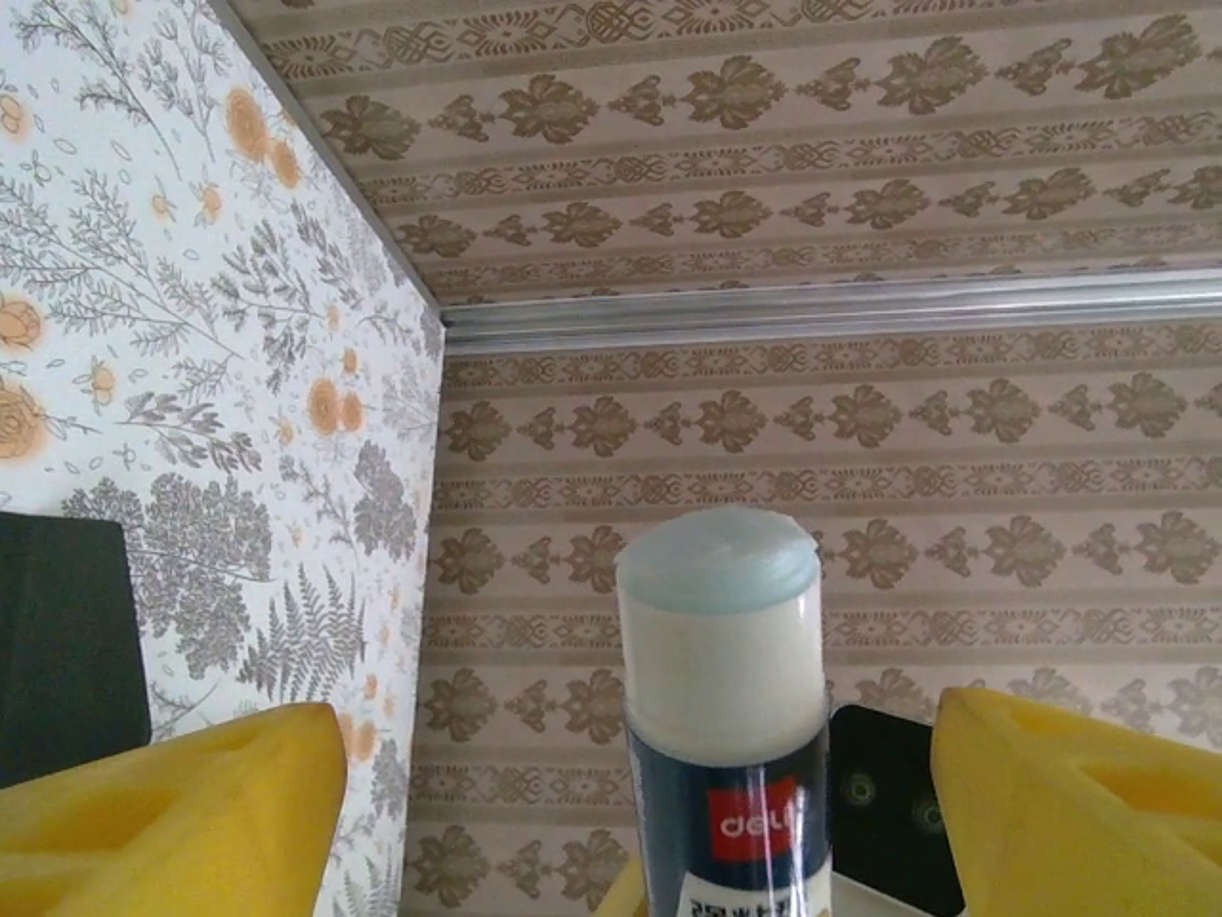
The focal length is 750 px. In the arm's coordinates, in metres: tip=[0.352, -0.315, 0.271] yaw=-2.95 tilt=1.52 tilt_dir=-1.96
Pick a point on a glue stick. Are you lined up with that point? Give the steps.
Glue stick: pixel (724, 698)
Going straight down, the gripper lands: left of the picture
Gap right in the picture: about -0.016 m, ignoring height (the point only appears right of the landing spot because of the viewpoint)
Gap up in the picture: about 0.000 m
Picture right, in the arm's axes = (cos(yaw), sin(yaw)) = (cos(-2.95), sin(-2.95)) = (-0.982, -0.190)
Picture up, in the arm's axes = (-sin(yaw), cos(yaw)) = (0.190, -0.982)
Move = gap right * picture right + gap up * picture up = -0.016 * (-0.982, -0.190) + 0.000 * (0.190, -0.982) = (0.016, 0.003) m
Target = tip + move = (0.352, -0.315) + (0.016, 0.003) = (0.368, -0.312) m
Length of the move = sqrt(0.016^2 + 0.003^2) = 0.016 m
Lined up (within 0.02 m)? 0.016 < 0.02, so yes
